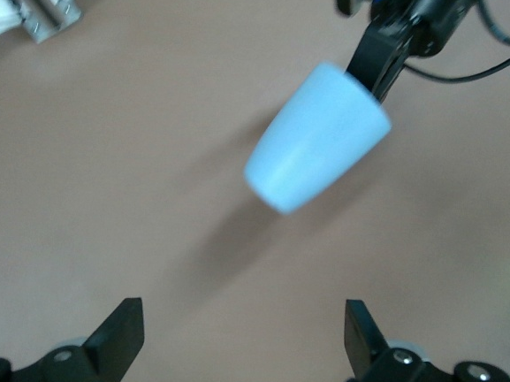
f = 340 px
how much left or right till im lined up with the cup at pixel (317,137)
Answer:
right by 0.05 m
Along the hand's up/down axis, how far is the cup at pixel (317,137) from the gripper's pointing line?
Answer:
up by 0.09 m
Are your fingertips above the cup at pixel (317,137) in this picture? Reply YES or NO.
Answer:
NO
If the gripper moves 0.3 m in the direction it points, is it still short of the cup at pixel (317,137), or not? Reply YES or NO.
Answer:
NO
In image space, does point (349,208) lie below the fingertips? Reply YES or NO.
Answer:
NO
